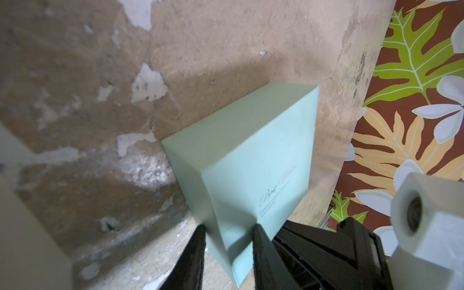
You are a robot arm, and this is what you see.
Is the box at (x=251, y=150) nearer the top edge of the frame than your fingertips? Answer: yes
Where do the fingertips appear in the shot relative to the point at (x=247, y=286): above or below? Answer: above
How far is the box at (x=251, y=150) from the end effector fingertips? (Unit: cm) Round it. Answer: 5
